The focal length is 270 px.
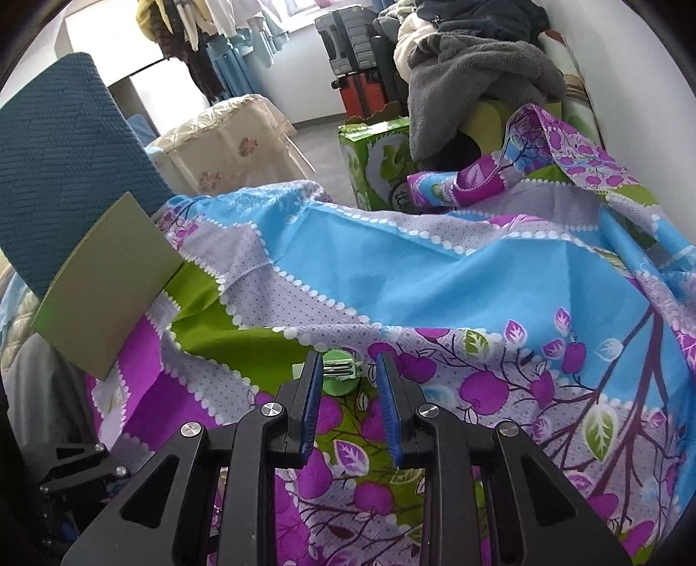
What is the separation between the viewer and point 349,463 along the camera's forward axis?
105 mm

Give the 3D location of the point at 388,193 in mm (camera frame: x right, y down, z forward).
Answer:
(108, -247, 645)

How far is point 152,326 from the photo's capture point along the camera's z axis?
0.210 meters

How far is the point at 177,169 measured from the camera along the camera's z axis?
1.464 feet

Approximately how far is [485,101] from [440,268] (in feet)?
1.087

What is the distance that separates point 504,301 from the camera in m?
0.121

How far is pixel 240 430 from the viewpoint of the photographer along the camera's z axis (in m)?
0.066

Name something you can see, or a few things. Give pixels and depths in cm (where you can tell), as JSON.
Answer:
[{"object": "green carton", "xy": [378, 161], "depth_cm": 57.6}, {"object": "green hair clip", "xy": [341, 369], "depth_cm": 12.7}, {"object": "covered table", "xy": [226, 139], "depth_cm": 53.6}, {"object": "blue textured cushion", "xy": [56, 165]}]

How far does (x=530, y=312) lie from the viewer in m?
0.107

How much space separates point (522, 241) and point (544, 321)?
0.172 feet

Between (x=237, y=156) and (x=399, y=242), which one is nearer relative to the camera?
(x=399, y=242)

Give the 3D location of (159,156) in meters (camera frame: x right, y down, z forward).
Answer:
(-0.389, -0.279, 0.403)

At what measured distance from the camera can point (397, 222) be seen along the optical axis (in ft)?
0.634

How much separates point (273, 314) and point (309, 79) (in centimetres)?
227.4

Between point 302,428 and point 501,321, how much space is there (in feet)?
0.330

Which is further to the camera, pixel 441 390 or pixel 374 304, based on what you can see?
pixel 374 304

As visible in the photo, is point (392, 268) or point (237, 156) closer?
point (392, 268)

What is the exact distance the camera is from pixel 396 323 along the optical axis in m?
0.143
